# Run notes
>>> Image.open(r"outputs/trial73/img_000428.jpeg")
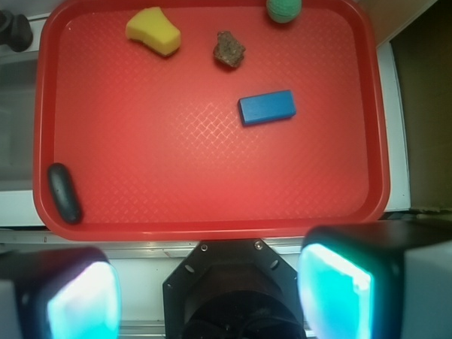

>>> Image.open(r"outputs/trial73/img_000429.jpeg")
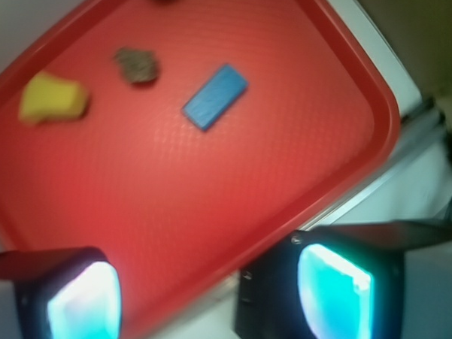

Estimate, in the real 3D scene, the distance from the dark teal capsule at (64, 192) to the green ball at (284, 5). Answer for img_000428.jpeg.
Around 32.7 centimetres
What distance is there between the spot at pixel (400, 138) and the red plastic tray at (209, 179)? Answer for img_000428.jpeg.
Around 24.4 centimetres
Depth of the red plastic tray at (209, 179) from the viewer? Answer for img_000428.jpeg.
Around 28.8 centimetres
